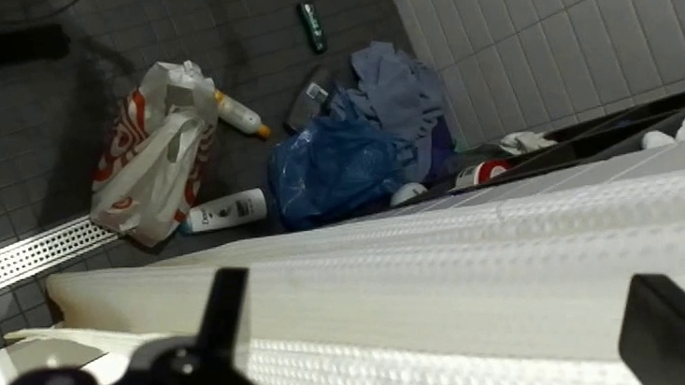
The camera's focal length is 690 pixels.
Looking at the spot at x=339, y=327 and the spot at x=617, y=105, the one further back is the spot at x=617, y=105.
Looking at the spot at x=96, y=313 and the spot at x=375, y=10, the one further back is the spot at x=375, y=10.
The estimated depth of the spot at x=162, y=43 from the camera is 1.60 m.
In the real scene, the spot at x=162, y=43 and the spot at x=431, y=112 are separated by 0.71 m, point to point.
